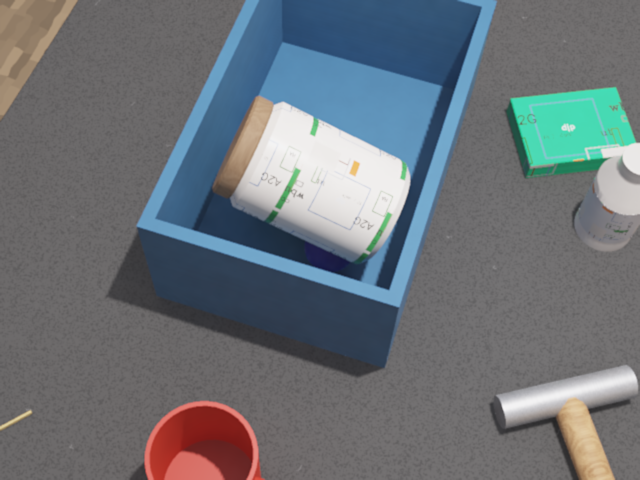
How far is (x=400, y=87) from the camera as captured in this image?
91.7cm

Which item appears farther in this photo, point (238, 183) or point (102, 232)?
point (102, 232)

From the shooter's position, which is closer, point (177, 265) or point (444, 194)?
point (177, 265)

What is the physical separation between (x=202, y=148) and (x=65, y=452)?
26.1cm

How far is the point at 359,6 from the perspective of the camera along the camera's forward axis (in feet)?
2.826

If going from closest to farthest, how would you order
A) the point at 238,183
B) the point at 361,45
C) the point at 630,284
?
the point at 238,183
the point at 630,284
the point at 361,45

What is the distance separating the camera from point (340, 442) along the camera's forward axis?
2.476ft

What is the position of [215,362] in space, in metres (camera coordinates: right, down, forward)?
(-0.085, 0.099, 0.784)

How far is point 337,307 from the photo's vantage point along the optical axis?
71.3 centimetres

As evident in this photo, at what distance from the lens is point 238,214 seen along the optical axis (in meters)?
0.846

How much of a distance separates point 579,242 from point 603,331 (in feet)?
0.278

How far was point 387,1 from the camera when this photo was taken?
845mm

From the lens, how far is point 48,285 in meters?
0.812

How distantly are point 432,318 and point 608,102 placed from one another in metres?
0.272

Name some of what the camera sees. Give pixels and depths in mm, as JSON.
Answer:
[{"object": "box", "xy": [568, 131], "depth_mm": 875}]

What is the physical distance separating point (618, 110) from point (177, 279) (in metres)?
0.433

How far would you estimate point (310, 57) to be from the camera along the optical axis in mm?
931

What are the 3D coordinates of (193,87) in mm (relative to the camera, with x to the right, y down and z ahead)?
(-120, -145, 914)
